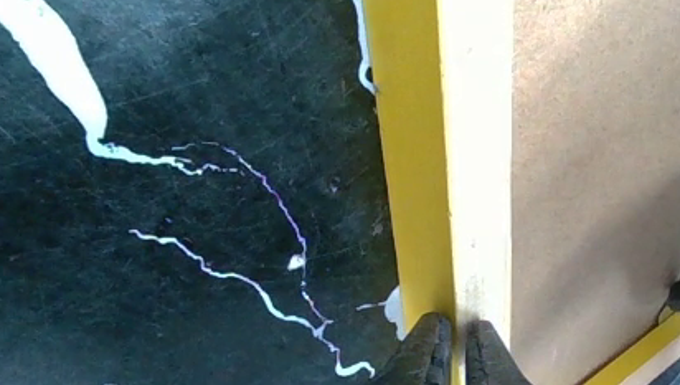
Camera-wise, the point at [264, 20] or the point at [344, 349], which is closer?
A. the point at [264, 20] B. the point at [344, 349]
A.
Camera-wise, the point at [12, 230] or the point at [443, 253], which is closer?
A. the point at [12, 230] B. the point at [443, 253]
A.
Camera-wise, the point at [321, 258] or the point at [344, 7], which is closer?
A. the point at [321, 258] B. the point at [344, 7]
B.
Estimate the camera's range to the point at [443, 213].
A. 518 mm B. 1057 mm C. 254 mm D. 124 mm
D.
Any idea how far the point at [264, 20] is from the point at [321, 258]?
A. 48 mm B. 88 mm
A.
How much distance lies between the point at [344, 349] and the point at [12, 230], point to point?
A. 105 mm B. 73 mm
B.
